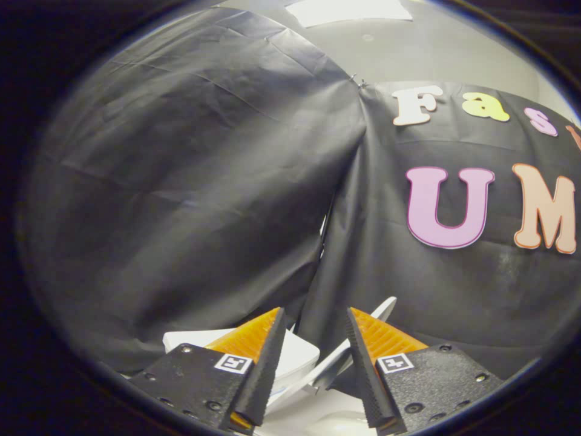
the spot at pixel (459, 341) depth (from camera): 255 mm
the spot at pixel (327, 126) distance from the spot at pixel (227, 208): 570 mm
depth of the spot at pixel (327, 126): 707 mm
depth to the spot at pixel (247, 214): 448 mm
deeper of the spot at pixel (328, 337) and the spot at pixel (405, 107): The spot at pixel (405, 107)
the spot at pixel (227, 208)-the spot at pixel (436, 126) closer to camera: The spot at pixel (227, 208)
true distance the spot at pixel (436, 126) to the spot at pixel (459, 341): 849 mm
